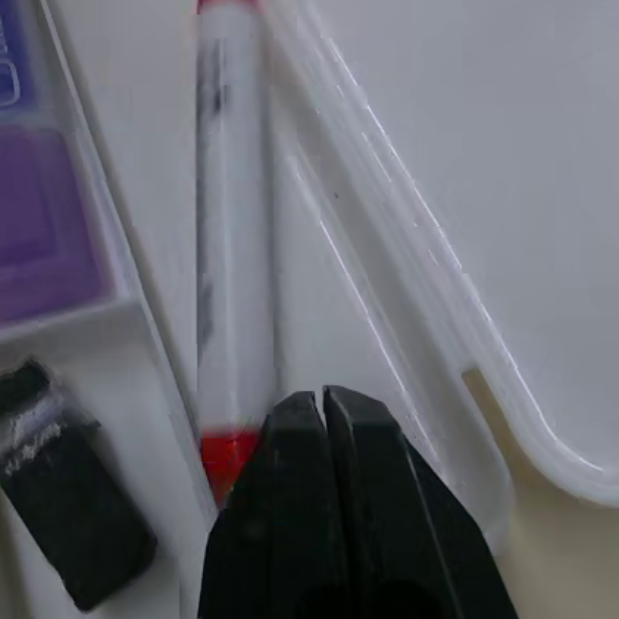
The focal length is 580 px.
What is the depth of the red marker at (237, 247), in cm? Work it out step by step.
Real span ≈ 1.5 cm
Edge pixels: (199, 247), (269, 247)
Span in the image = 269 - 199 = 70 px
Depth = focal length · real span / span in the image = 580 · 1.5 / 70 = 12.4 cm
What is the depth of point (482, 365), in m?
0.114
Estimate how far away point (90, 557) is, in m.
0.096
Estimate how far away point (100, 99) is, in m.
0.139
